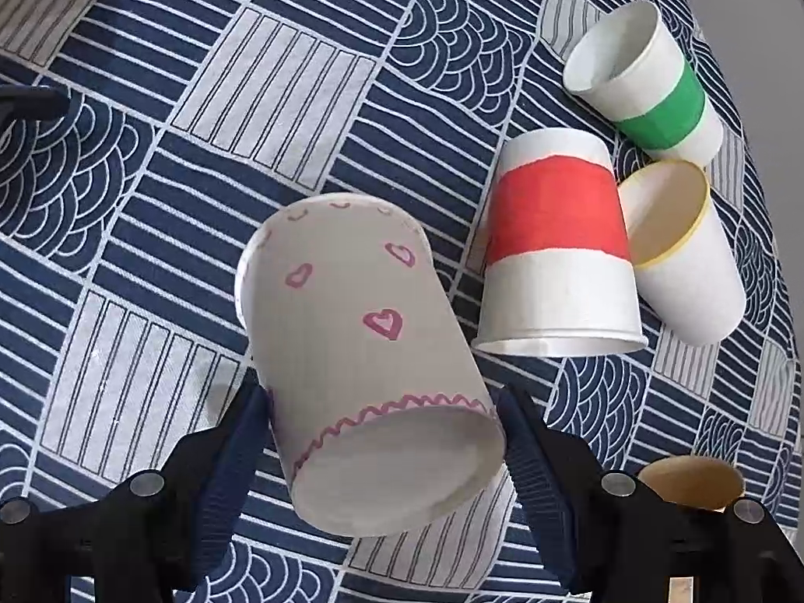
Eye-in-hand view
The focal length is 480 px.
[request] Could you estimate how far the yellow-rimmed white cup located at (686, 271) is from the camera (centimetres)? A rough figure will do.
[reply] The depth is 19 cm.
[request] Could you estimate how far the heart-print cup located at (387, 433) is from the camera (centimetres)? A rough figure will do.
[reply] The depth is 10 cm.
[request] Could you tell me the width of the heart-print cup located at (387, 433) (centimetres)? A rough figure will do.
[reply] Around 5 cm, I'd say.
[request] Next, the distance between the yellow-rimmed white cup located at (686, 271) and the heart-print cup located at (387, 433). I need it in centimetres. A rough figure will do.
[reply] Somewhere around 18 cm.
